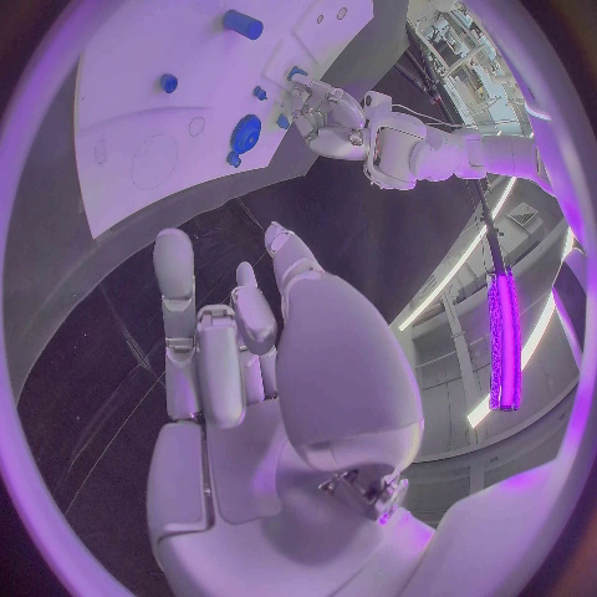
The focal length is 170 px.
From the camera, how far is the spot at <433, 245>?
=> 37.7 inches
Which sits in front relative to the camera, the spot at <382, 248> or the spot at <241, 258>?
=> the spot at <241, 258>
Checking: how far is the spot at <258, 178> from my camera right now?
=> 15.9 inches
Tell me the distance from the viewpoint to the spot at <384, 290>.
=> 42.8 inches
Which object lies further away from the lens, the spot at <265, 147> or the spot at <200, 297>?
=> the spot at <200, 297>
